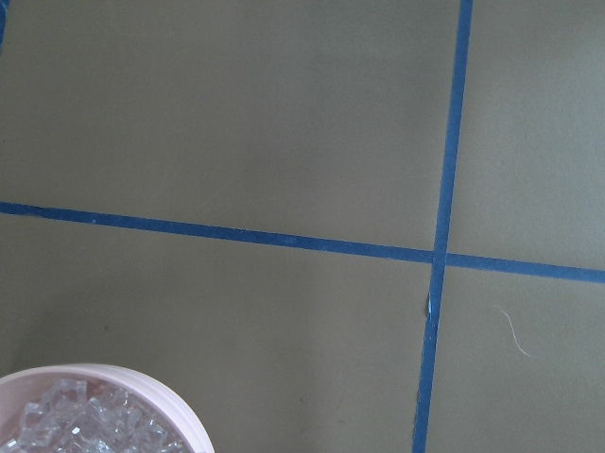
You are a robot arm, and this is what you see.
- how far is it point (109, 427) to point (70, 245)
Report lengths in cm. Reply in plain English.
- About 15.1cm apart.
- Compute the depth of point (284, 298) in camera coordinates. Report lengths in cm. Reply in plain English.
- Looks like 35.6cm.
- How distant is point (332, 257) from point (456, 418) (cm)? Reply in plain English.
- My estimate is 15.9cm.
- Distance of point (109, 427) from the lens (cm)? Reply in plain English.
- That's 31.9cm.
